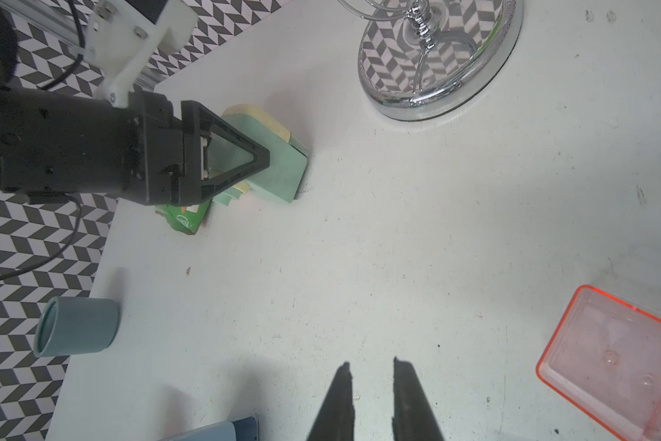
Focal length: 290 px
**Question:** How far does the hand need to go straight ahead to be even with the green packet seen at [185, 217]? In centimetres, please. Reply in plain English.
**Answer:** Along the tool axis, the green packet seen at [185, 217] sits beyond the tool tip by 26.1 cm.

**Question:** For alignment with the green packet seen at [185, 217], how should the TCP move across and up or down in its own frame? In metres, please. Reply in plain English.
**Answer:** Aligning the claw with the green packet seen at [185, 217] in the gripper's own frame takes 0.210 m left and 0.092 m down.

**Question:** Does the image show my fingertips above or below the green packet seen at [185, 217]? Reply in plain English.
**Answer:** The fingertips appear below the green packet seen at [185, 217] in the image.

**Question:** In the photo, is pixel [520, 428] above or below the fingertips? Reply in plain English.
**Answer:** In the photo, pixel [520, 428] is below the fingertips.

